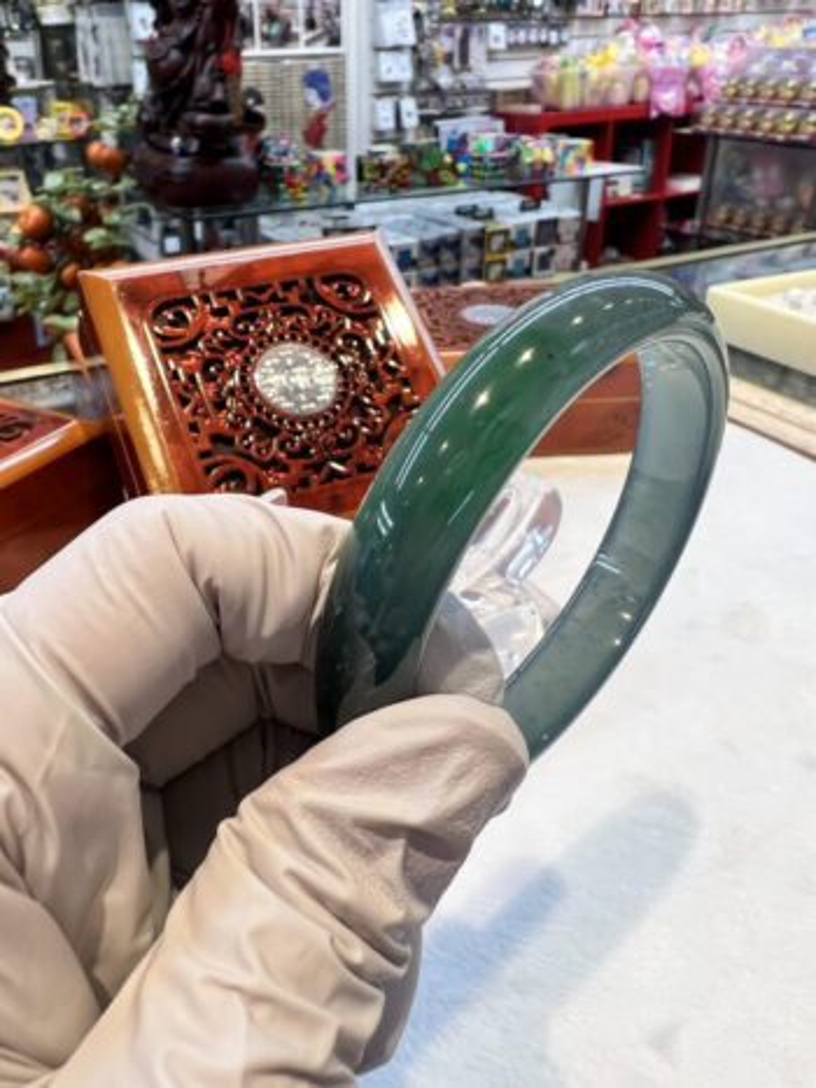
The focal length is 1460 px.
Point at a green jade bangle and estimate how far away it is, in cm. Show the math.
Position in the image: (486, 460)
Endpoints: (336, 725), (691, 297)
Apparent span = √((691 - 336)² + (725 - 297)²) = 556 px
Actual span ≈ 7.0 cm
Distance from the camera = focal length × actual span / apparent span = 1460 × 7.0 / 556 = 18.4 cm
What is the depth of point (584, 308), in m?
0.183
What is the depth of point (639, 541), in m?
0.230
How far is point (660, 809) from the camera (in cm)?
23.9
